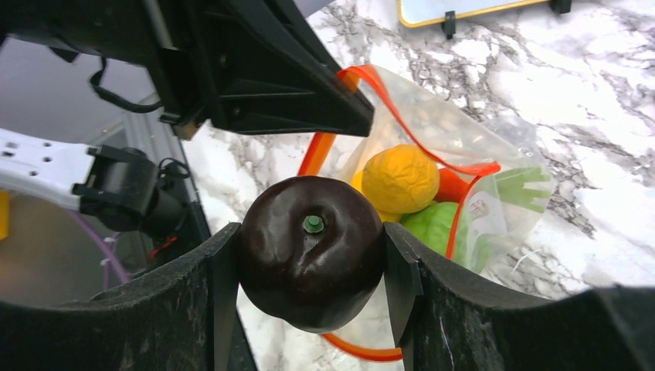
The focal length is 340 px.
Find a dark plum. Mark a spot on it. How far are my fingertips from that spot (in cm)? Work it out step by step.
Where the fingertips would meet: at (314, 229), depth ≈ 14.9 cm
Dark plum: at (309, 267), depth ≈ 11.7 cm
Forward = object depth − fingertip depth = 11.7 − 14.9 = -3.2 cm
Right of the fingertips ≈ 0.0 cm
Down from the fingertips ≈ 0.9 cm
Straight-line distance = √(forward² + right² + down²) = √((-3.2)² + 0.0² + 0.9²) = 3.3 cm
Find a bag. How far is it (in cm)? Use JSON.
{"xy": [452, 127], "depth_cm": 42.6}
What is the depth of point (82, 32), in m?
0.152
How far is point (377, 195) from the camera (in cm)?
27.2
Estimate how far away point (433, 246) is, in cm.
25.4
